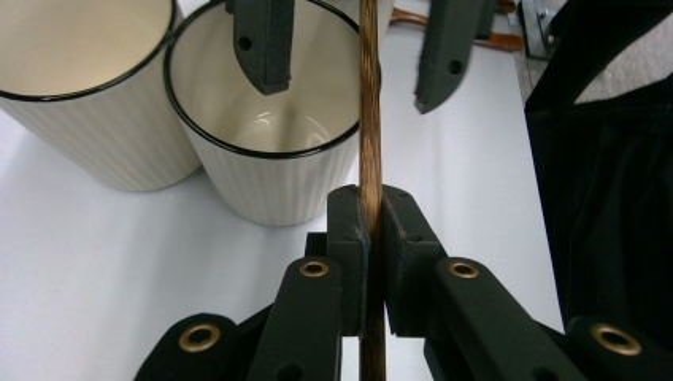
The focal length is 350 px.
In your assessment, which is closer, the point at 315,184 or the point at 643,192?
the point at 315,184

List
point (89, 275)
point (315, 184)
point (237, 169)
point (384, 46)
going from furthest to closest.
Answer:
point (384, 46) → point (89, 275) → point (315, 184) → point (237, 169)

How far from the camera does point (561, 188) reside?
1.104 ft

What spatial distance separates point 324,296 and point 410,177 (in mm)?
187

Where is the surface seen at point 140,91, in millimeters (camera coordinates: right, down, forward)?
(-80, -41, 140)

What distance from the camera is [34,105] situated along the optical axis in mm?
125

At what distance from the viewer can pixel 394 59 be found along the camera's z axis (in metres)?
0.279

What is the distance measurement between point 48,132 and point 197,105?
0.061m

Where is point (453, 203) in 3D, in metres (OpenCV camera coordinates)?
(0.079, 0.009, 0.235)

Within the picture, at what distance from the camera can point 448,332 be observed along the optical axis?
0.214ft

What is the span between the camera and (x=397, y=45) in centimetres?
28.6

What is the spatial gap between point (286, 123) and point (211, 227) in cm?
8.4

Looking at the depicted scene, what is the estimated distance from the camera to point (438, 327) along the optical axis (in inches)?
2.70

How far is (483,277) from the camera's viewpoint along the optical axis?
6.8 centimetres

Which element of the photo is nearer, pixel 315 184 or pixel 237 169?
pixel 237 169

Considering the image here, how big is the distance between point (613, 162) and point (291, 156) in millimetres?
337

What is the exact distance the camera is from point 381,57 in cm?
27.8

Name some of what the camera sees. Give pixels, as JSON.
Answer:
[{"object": "chopstick", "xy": [369, 119]}]
